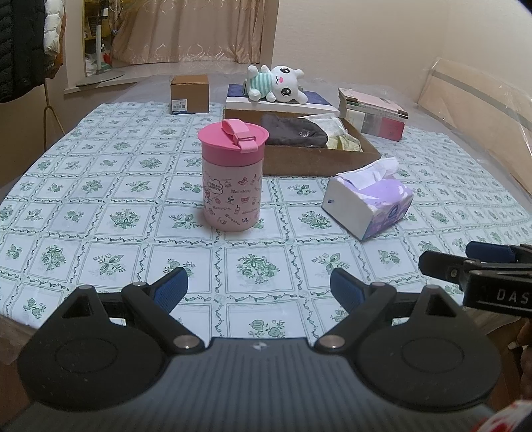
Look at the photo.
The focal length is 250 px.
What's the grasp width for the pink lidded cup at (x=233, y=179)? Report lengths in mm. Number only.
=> 79
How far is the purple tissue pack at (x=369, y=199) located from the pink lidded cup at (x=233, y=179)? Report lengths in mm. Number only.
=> 189
